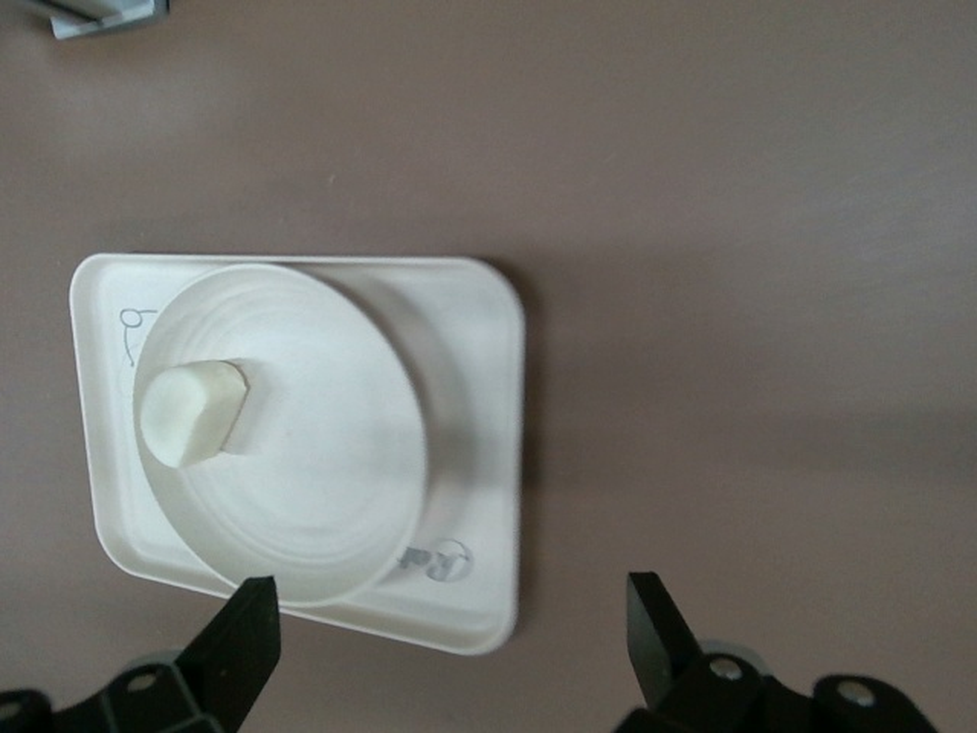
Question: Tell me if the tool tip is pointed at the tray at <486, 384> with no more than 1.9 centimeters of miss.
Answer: no

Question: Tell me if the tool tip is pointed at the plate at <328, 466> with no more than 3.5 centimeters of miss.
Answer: no

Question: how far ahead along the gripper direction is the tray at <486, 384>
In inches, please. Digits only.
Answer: 5.9

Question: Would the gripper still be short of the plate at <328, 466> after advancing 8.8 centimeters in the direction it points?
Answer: yes

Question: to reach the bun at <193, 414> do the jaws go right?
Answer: no

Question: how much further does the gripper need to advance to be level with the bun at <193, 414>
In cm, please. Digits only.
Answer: 17.6

